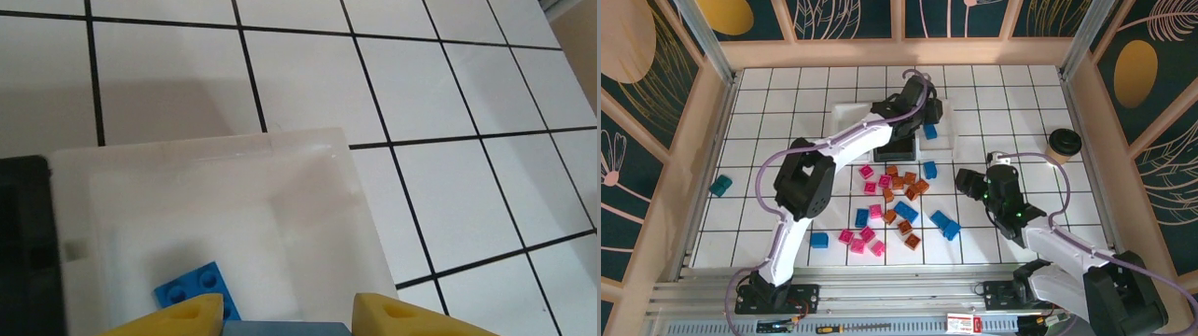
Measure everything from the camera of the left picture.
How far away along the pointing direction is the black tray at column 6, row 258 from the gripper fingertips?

Close to 2.2 inches.

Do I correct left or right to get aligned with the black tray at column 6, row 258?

Left, I think.

